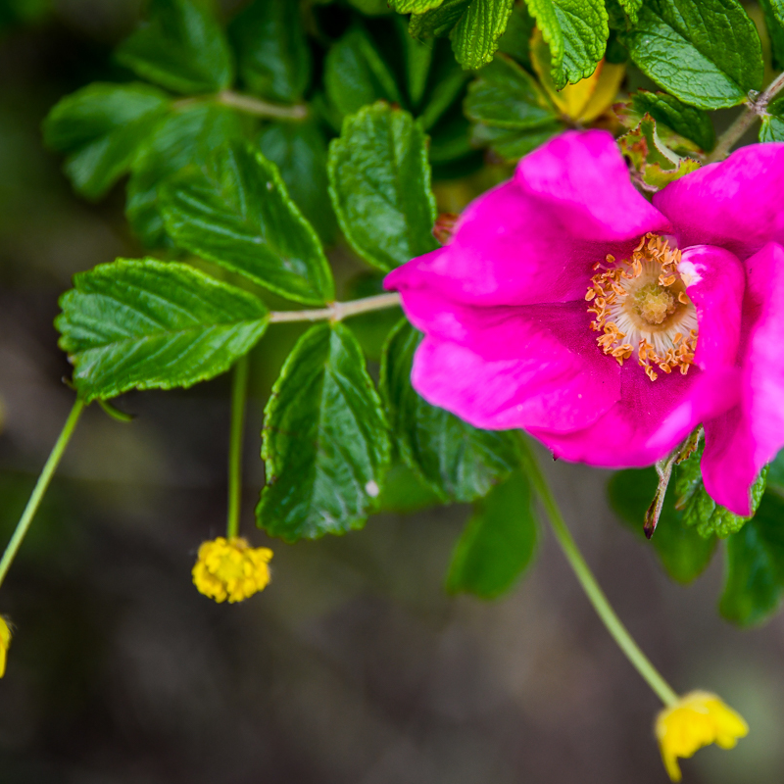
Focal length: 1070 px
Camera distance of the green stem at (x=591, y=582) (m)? 0.196 m.
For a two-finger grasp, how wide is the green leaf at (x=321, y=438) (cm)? 1.9 cm.
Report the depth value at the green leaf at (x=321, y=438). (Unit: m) 0.170 m.
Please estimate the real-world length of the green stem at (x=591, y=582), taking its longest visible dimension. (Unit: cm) 5.5 cm.
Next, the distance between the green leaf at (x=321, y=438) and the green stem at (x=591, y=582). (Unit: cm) 5.8 cm.
